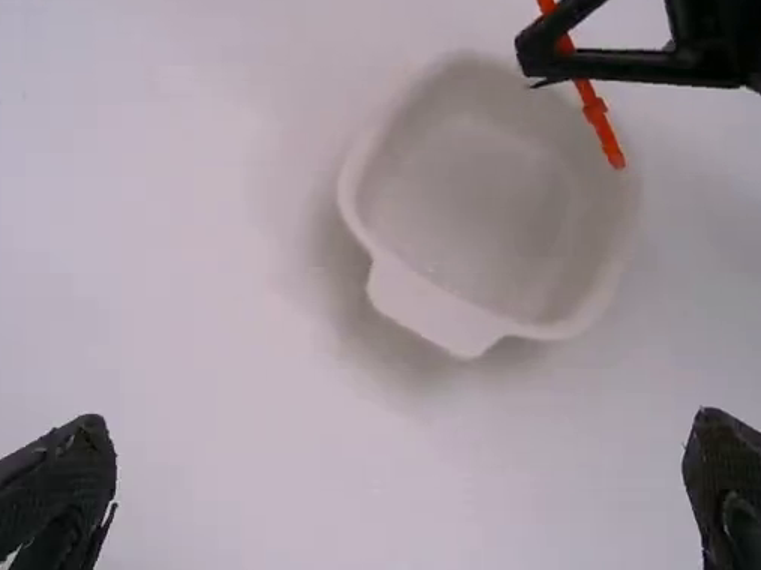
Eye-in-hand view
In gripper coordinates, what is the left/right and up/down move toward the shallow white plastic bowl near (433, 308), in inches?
To line the gripper up with the shallow white plastic bowl near (433, 308) in its own frame, it should move 0.5 inches to the right and 2.5 inches down.
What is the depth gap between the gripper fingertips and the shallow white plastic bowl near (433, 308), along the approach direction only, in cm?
Around 13.6 centimeters to go.
